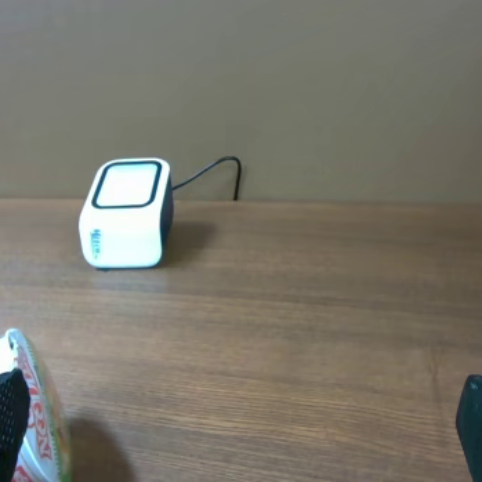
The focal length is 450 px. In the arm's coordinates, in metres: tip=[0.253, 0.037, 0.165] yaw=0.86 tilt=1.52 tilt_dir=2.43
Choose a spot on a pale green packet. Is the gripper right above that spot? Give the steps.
Pale green packet: at (43, 460)
Where the gripper would land: below the picture
Offset right in the picture ≈ -0.110 m
Offset up in the picture ≈ 0.080 m
Picture right, in the arm's axes = (cos(yaw), sin(yaw)) = (cos(0.86), sin(0.86)) = (0.652, 0.758)
Picture up, in the arm's axes = (-sin(yaw), cos(yaw)) = (-0.758, 0.652)
Move = offset right * picture right + offset up * picture up = -0.110 * (0.652, 0.758) + 0.080 * (-0.758, 0.652) = (-0.132, -0.031) m
Goal = tip + move = (0.253, 0.037) + (-0.132, -0.031) = (0.121, 0.006) m
Length of the move = sqrt((-0.132)^2 + (-0.031)^2) = 0.136 m
Lined up (within 0.02 m)? 0.136 >= 0.02, so no
